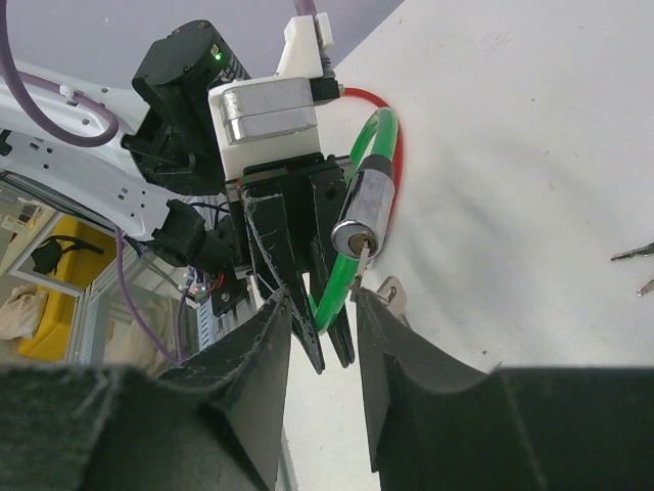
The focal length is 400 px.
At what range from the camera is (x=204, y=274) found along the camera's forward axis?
66.5cm

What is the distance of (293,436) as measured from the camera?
1.414ft

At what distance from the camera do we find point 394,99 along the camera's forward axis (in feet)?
1.922

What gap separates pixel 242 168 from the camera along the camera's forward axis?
231mm

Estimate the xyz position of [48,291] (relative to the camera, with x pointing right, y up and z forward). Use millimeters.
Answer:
(-1724, -262, 2423)

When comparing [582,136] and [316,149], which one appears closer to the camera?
[316,149]

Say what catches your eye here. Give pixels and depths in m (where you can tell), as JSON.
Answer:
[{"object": "small silver key", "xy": [380, 295]}, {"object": "cylinder", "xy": [360, 220], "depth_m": 0.162}]

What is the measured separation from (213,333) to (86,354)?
1.455 feet

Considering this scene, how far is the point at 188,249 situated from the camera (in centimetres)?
57.7

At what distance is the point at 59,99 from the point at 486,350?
42.1cm

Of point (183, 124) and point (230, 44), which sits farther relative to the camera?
point (230, 44)

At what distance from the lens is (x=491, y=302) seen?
365 millimetres

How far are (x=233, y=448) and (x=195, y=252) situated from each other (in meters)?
0.577

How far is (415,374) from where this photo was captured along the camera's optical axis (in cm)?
7.1

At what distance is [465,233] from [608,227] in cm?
12.4

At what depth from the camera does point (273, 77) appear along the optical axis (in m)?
0.185

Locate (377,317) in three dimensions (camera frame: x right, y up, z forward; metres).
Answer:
(0.013, -0.019, 0.108)

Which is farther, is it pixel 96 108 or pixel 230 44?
pixel 230 44
